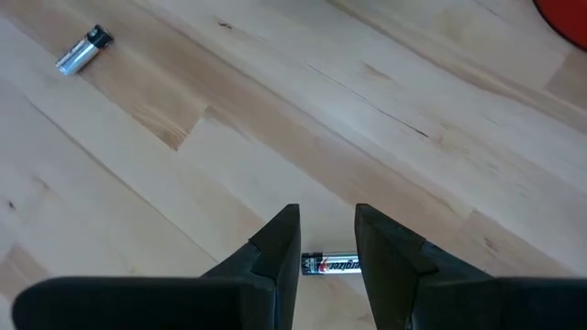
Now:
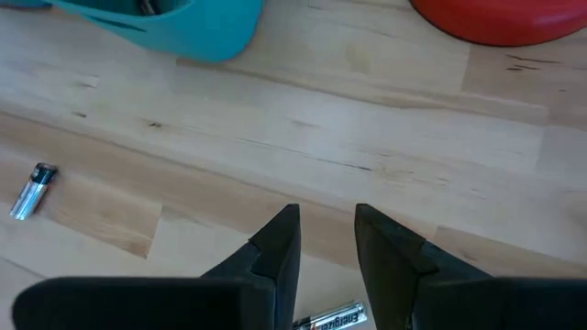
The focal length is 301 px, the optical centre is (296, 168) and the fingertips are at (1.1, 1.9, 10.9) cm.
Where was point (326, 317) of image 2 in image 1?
[339, 258]
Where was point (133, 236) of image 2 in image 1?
[169, 125]
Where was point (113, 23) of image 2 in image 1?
out of view
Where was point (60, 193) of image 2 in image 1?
[108, 62]
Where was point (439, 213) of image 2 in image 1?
[478, 197]
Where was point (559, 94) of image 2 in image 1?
out of view
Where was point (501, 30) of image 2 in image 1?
out of view
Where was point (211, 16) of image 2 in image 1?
out of view
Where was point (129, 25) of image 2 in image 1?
out of view
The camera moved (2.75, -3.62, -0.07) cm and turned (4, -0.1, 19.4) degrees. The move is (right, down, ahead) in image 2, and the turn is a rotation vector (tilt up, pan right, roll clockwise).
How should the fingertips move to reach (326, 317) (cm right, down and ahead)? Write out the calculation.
In image 1: (339, 258)
Lens distortion: small
Without the rotation = (339, 258) rotated by (-4, 0.1, -19.4) degrees = (372, 261)
Shift in y = 261 - 317 = -56 px
Pixels from centre = 261 - 168 = 93 px
Depth = (focal length * move down - pixels from centre * move ahead) / shift = (301 * (-3.62) - 93 * (-0.07)) / (-56) = (-1089.62 - (-6.51)) / (-56) = -1083.11 / (-56) = 19.3 cm
Right of the camera = (x - centre x) * depth / focal length = (326 - 296) * 19.3 / 301 = 1.9 cm
Down from the camera = (y - centre y) * depth / focal length = (317 - 168) * 19.3 / 301 = 9.6 cm
From the fingertips = (right, down, depth) - fingertips = (1.9, 9.6, 19.3) - (1.1, 1.9, 10.9) = (0.8, 7.7, 8.4) cm
Between the fingers? no
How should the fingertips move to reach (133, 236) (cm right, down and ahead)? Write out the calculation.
In image 1: (169, 125)
Lens distortion: small
Without the rotation = (169, 125) rotated by (-4, 0.1, -19.4) degrees = (166, 190)
Shift in y = 190 - 236 = -46 px
Pixels from centre = 190 - 168 = 22 px
Depth = (focal length * move down - pixels from centre * move ahead) / shift = (301 * (-3.62) - 22 * (-0.07)) / (-46) = (-1089.62 - (-1.54)) / (-46) = -1088.08 / (-46) = 23.7 cm
Right of the camera ≈ -13.0 cm
Down from the camera ≈ 5.4 cm
From the fingertips = (right, down, depth) - fingertips = (-13.0, 5.4, 23.7) - (1.1, 1.9, 10.9) = (-14.1, 3.5, 12.8) cm
Between the fingers? no
